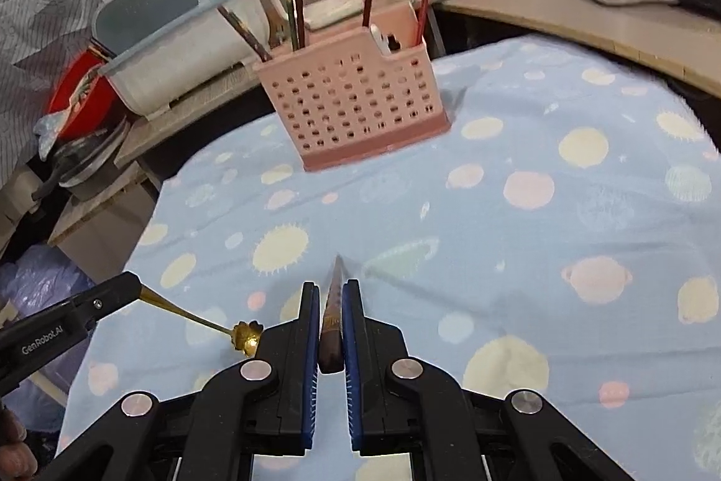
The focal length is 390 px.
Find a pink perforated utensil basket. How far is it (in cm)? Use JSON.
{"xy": [345, 100], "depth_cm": 41.1}
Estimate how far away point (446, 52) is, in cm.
92.6
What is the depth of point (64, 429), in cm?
27.4
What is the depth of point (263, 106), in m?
0.81
